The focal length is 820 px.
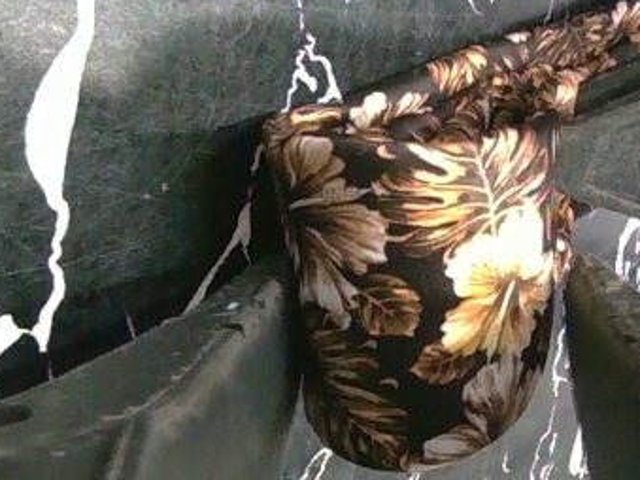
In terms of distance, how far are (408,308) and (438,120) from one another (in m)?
0.039

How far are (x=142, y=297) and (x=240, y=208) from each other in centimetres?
2.1

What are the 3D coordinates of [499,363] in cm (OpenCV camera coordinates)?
(2.8, 1.9, 12.8)

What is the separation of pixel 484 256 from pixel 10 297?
65 mm

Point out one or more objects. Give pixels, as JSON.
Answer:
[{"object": "tie", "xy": [431, 257]}]

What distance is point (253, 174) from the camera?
0.141 metres

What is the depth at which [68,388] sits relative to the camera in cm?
9.0

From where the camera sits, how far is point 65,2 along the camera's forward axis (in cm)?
10.8

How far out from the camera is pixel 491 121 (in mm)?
151

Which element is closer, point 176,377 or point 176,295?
point 176,377

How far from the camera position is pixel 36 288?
11.9cm

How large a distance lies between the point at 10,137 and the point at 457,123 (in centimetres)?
7.1

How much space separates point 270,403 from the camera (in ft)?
0.438

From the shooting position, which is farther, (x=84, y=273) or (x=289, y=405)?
(x=289, y=405)

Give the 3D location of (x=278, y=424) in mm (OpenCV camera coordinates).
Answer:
(-6, 30, 140)

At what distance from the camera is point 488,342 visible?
125 mm

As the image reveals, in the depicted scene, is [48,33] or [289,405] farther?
[289,405]

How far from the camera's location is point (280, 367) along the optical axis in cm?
13.9
